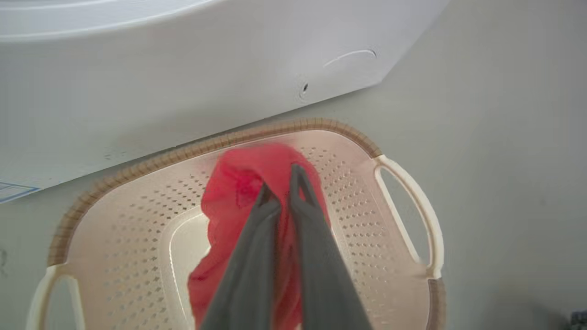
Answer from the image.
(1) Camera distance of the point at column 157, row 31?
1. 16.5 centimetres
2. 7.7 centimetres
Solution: 1. 16.5 centimetres
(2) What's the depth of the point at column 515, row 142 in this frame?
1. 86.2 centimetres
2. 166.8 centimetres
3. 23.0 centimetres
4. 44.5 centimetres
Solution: 4. 44.5 centimetres
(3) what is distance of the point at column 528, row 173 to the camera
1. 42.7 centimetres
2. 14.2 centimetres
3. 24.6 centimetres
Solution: 1. 42.7 centimetres
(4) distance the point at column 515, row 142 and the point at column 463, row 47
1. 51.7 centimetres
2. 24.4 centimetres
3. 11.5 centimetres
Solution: 2. 24.4 centimetres
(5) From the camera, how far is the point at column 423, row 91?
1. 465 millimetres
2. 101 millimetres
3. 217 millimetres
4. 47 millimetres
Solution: 1. 465 millimetres
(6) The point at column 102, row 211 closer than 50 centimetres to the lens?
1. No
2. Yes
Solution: 2. Yes
